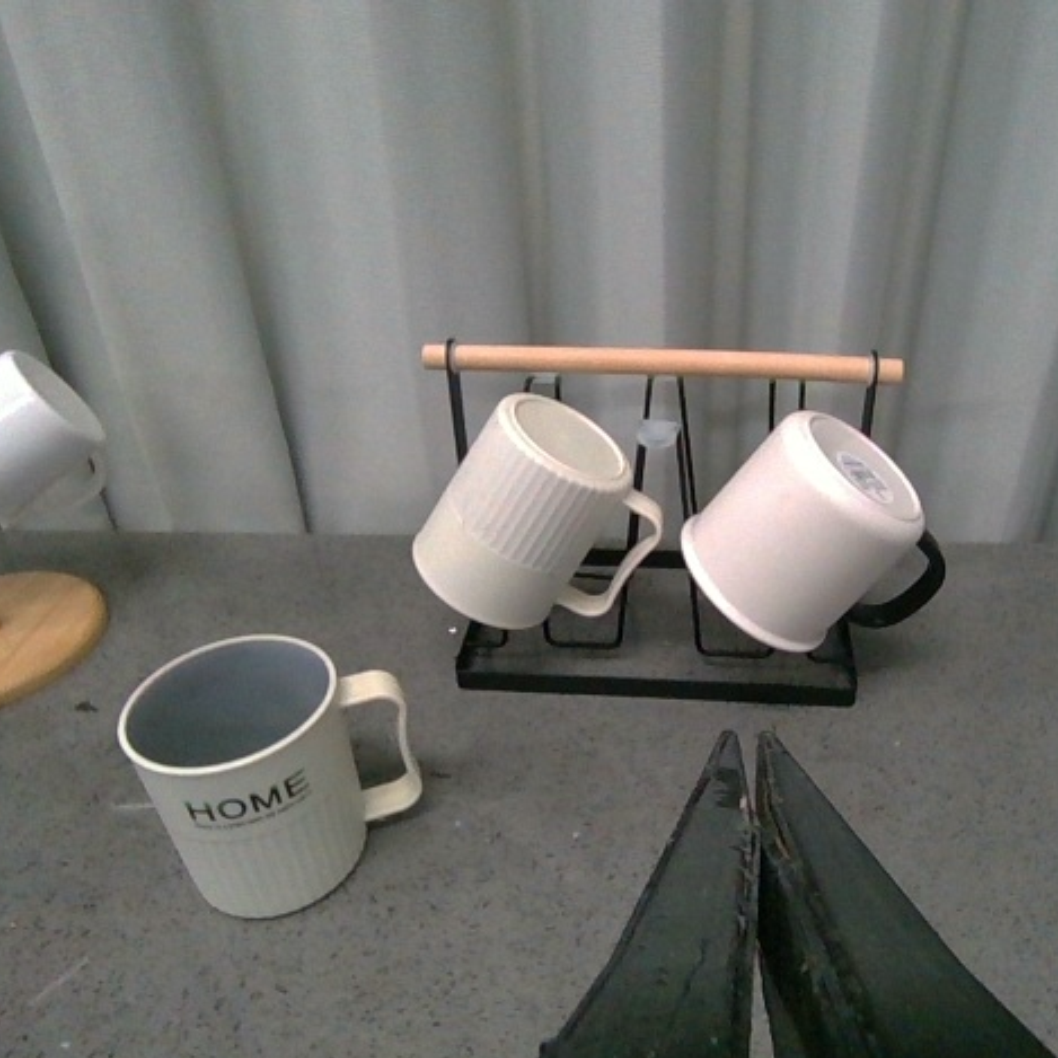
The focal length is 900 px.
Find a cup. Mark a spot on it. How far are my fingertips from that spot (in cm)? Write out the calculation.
Where the fingertips would meet: pixel (721, 753), depth ≈ 10.0 cm
Cup: pixel (235, 734), depth ≈ 39.9 cm
Ahead = object depth - fingertip depth = 39.9 - 10.0 = 29.9 cm
Right of the fingertips ≈ -19.3 cm
Down from the fingertips ≈ 5.9 cm
Total distance = sqrt(ahead^2 + right^2 + down^2) = sqrt(29.9^2 + (-19.3)^2 + 5.9^2) = 36.1 cm
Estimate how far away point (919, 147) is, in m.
0.543
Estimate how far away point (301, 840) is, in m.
0.365
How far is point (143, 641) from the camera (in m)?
0.548
